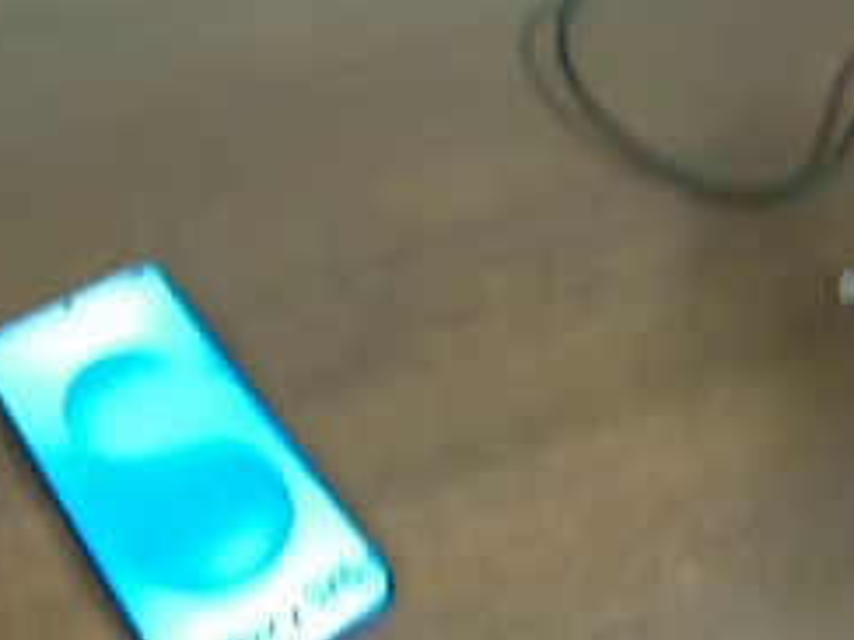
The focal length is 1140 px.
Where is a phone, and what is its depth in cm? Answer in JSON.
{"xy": [243, 571], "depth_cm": 34.4}
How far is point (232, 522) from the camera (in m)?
0.355
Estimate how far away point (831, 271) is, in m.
0.447
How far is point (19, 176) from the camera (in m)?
0.464
